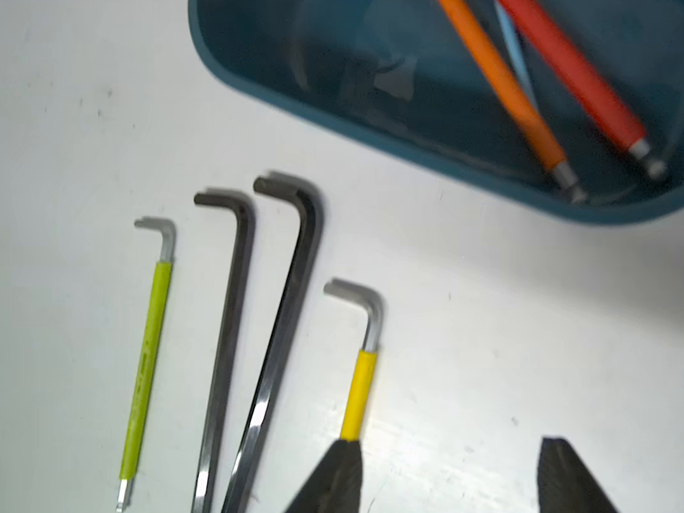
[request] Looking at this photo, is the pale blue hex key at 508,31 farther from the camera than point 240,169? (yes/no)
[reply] no
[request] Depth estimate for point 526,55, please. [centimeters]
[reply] It's roughly 19.6 centimeters from the lens.
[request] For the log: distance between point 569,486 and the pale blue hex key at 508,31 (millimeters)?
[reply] About 199 millimeters apart.
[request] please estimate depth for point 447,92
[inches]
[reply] 8.5 inches, roughly.
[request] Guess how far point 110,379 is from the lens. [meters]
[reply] The depth is 0.318 meters.
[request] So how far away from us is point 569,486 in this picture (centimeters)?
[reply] Maybe 7.4 centimeters.
